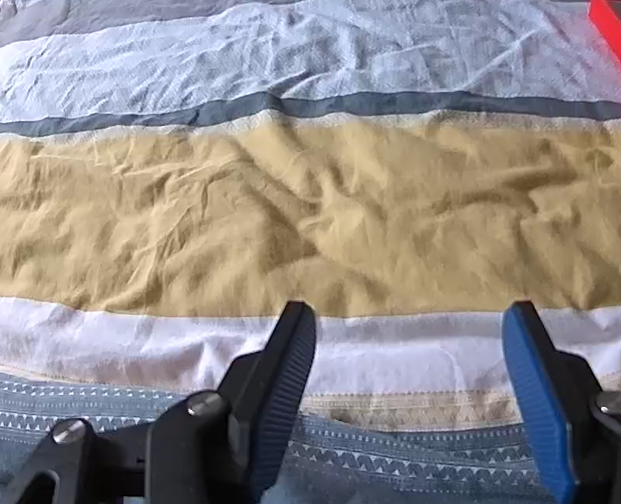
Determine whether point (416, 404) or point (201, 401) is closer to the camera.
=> point (201, 401)
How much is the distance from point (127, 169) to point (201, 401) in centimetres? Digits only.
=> 32.2
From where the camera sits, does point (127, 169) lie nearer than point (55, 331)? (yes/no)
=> No
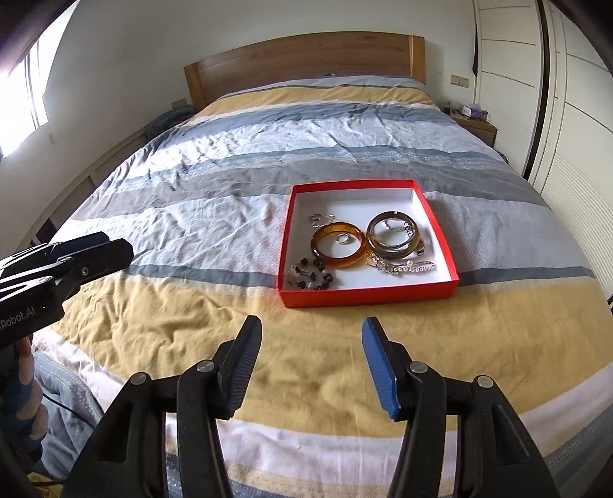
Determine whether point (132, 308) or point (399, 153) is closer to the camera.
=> point (132, 308)
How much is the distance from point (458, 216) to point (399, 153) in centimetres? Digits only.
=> 27.3
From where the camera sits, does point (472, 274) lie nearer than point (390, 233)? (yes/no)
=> Yes
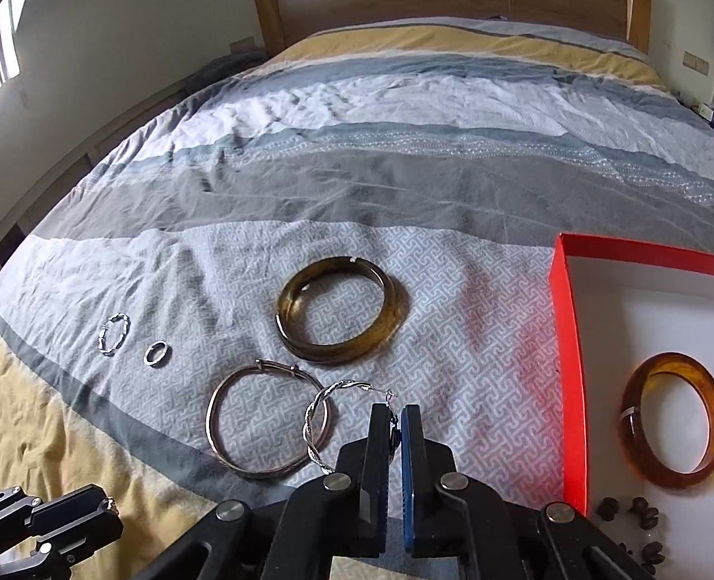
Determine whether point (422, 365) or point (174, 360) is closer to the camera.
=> point (422, 365)
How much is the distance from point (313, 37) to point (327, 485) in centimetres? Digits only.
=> 151.2
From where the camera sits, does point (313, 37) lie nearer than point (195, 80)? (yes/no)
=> Yes
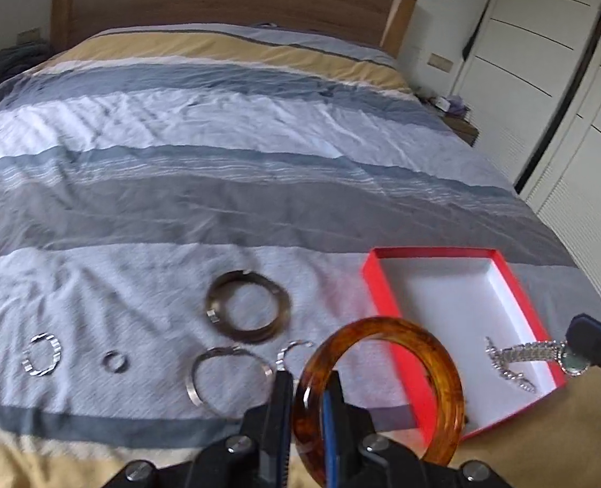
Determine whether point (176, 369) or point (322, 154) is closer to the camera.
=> point (176, 369)
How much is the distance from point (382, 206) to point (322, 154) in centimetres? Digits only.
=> 16.2
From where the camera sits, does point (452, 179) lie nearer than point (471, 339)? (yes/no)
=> No
